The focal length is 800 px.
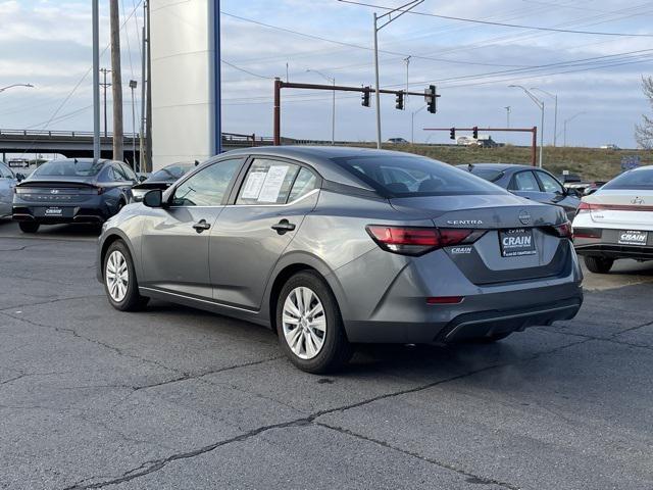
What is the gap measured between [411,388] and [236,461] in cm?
170

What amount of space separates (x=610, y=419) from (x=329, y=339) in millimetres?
1842

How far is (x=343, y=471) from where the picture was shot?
12.8 feet

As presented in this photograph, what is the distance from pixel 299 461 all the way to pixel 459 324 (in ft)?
5.10

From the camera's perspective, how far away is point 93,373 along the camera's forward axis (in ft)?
18.4

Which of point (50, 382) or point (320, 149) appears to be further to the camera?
point (320, 149)

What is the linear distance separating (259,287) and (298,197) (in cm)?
74

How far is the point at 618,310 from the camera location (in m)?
8.31

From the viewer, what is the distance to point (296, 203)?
588cm

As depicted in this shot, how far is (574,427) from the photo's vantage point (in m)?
4.59

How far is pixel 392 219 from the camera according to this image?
5.12m

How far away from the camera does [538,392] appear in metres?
5.29

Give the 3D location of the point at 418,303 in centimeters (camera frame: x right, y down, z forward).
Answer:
(58, 37, 502)

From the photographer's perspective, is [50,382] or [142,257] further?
[142,257]

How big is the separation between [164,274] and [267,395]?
7.65ft

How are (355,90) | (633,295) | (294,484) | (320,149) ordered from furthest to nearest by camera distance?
(355,90) → (633,295) → (320,149) → (294,484)

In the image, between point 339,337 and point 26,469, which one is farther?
point 339,337

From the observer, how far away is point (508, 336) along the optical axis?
694 cm

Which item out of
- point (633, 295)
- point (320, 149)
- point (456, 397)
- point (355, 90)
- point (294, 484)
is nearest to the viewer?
point (294, 484)

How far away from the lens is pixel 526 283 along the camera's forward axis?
17.7 feet

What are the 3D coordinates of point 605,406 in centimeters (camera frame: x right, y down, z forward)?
(175, 102, 500)

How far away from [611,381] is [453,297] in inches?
57.6

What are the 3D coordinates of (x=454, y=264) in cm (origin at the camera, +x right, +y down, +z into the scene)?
(82, 13, 507)
